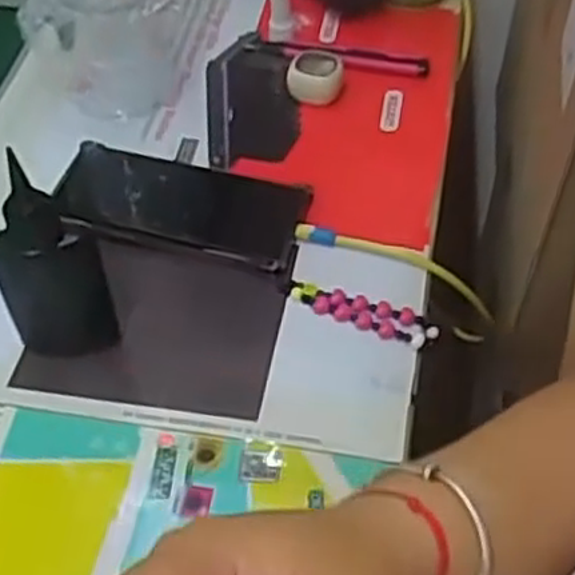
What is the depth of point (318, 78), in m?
0.65
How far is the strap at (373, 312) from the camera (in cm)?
54.8
